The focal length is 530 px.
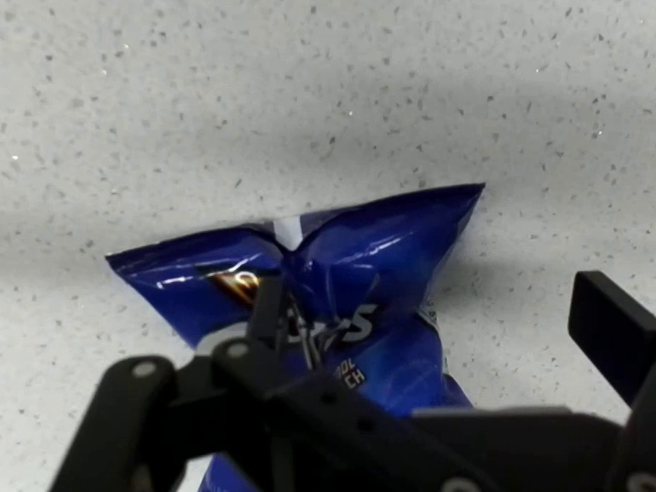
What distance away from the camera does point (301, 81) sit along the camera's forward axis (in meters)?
0.19

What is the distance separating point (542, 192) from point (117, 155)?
0.17 m

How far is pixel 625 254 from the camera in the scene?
0.788 ft

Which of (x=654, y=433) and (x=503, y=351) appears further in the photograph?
(x=503, y=351)

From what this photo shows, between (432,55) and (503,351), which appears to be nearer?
(432,55)

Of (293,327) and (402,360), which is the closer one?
(293,327)

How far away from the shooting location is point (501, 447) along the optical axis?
0.288 feet

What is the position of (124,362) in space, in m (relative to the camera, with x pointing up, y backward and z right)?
(-0.024, -0.111, -0.042)

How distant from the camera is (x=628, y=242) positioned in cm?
23.7

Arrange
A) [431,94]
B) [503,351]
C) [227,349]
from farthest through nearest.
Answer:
[503,351], [431,94], [227,349]

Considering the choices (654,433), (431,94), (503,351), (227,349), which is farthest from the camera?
(503,351)

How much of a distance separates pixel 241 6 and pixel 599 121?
0.14 m

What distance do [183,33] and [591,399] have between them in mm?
263

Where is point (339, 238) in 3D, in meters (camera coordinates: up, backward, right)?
(0.003, -0.182, 0.004)

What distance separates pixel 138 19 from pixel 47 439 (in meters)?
0.20

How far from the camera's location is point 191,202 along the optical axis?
0.681 feet

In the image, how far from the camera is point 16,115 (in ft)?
0.61

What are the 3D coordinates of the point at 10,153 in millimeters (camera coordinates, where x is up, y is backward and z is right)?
(34, -192, -116)

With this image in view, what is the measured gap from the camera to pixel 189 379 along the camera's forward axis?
11.4 centimetres

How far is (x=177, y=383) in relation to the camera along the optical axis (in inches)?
4.37

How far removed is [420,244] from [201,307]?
0.08m

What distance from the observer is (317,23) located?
0.18 metres

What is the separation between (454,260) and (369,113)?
0.08 meters
